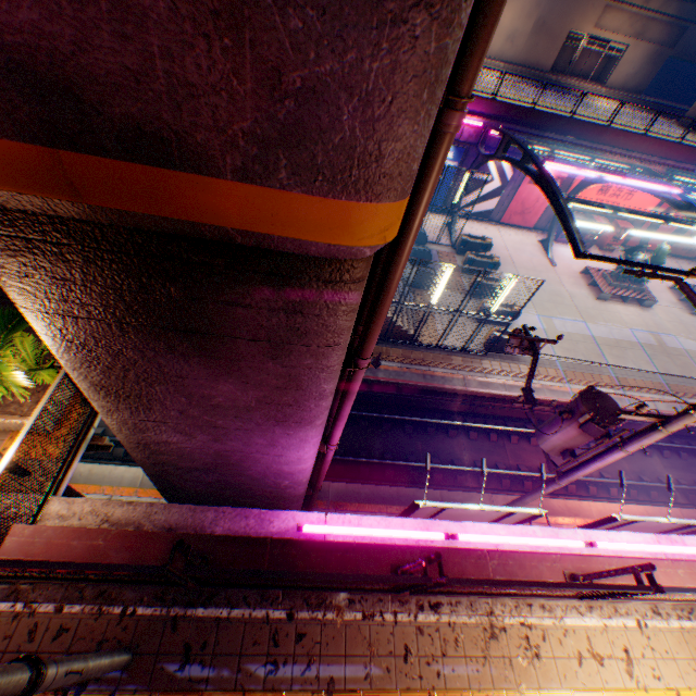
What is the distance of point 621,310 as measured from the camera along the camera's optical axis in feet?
71.7

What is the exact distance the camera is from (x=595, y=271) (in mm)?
23078

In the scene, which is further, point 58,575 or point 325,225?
point 58,575

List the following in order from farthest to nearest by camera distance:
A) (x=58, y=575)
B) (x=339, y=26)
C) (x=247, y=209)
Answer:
(x=58, y=575) → (x=247, y=209) → (x=339, y=26)

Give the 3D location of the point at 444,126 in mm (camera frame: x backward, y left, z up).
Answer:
(-2230, -617, 1418)

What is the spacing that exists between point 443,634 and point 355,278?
17.7 feet

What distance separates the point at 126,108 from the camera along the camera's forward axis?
1.76 m

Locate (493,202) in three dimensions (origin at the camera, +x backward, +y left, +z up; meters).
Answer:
(-24.41, -10.18, 10.18)

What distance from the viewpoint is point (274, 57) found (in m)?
1.60

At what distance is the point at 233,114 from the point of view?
1777mm

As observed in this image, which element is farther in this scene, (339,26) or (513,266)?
(513,266)

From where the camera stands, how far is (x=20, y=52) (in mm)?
1598

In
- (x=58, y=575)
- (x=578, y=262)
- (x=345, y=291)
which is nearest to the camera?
(x=345, y=291)

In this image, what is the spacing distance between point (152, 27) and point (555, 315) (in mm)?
22768

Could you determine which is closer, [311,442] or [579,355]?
[311,442]

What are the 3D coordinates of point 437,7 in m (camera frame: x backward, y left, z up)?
(-1.51, -0.39, 1.48)

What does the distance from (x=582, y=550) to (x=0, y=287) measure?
12.1 m

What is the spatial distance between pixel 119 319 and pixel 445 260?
21.0 metres

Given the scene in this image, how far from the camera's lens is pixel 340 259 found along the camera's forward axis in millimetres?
2557

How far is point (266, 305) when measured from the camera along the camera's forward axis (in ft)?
9.51

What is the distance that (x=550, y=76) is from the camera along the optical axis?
3431 cm

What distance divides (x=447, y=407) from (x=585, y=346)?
9.23 metres

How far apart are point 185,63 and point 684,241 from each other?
122ft
